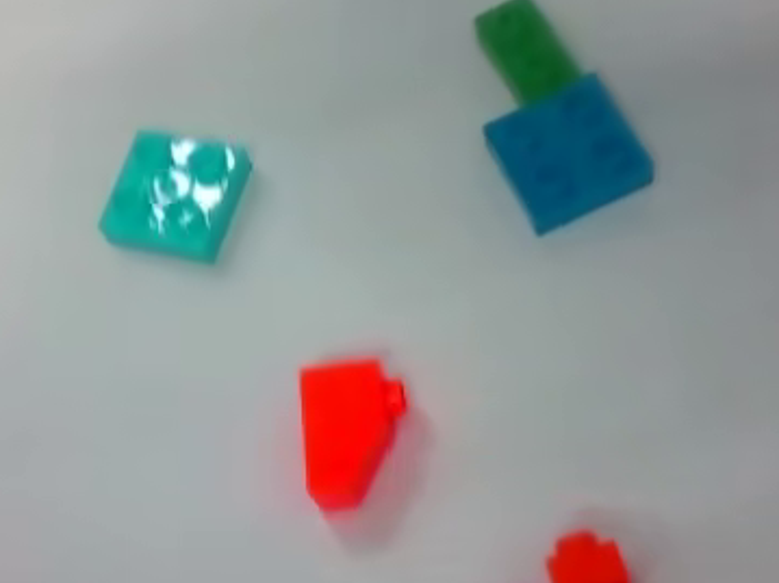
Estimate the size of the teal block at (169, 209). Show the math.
Physical size ≈ 3.2 cm
Edges: (153, 250), (198, 139)
Size in pixels = √((198 - 153)² + (250 - 139)²) = 120 px
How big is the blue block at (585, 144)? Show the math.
Physical size ≈ 3.1 cm
Edges: (511, 182), (627, 124)
Size in pixels = √((627 - 511)² + (182 - 124)²) = 130 px
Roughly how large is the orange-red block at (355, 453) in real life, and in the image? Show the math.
Physical size ≈ 3.2 cm
Edges: (350, 363), (359, 503)
Size in pixels = √((359 - 350)² + (503 - 363)²) = 140 px
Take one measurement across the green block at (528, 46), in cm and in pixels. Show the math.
Physical size ≈ 1.7 cm
Edges: (498, 67), (552, 31)
Size in pixels = √((552 - 498)² + (67 - 31)²) = 65 px
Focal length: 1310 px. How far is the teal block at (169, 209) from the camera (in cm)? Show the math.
Distance from the camera = focal length × physical size / size in pixels = 1310 × 3.2 / 120 = 34.9 cm
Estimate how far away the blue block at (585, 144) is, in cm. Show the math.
Distance from the camera = focal length × physical size / size in pixels = 1310 × 3.1 / 130 = 31.2 cm
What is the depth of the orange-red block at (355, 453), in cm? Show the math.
Distance from the camera = focal length × physical size / size in pixels = 1310 × 3.2 / 140 = 29.9 cm
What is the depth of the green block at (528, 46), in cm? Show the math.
Distance from the camera = focal length × physical size / size in pixels = 1310 × 1.7 / 65 = 34.3 cm
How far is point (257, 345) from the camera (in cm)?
32.5
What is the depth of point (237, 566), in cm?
30.1
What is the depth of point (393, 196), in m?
0.335
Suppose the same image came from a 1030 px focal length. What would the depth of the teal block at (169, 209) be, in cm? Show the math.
Distance from the camera = focal length × physical size / size in pixels = 1030 × 3.2 / 120 = 27.5 cm
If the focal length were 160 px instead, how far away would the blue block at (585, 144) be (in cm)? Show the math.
Distance from the camera = focal length × physical size / size in pixels = 160 × 3.1 / 130 = 3.8 cm
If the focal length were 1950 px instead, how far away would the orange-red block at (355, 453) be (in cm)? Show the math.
Distance from the camera = focal length × physical size / size in pixels = 1950 × 3.2 / 140 = 44.6 cm
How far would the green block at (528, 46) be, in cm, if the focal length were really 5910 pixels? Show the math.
Distance from the camera = focal length × physical size / size in pixels = 5910 × 1.7 / 65 = 154.6 cm
